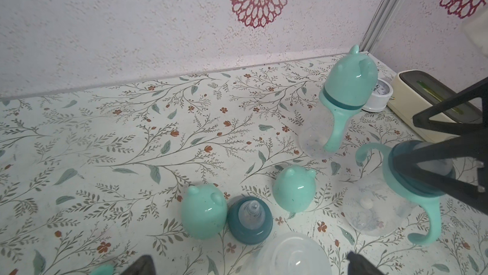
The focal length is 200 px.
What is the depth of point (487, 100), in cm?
20.6
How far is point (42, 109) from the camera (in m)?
0.38
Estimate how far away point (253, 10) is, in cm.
48.6
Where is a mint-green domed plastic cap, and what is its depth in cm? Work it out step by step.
Position in the image: (352, 80)
Edge pixels: (334, 65), (368, 97)
Size in pixels = √((368 - 334)² + (97 - 65)²) = 47 px
True size ≈ 6.5 cm
Depth = focal length × true size / size in pixels = 200 × 6.5 / 47 = 27.7 cm
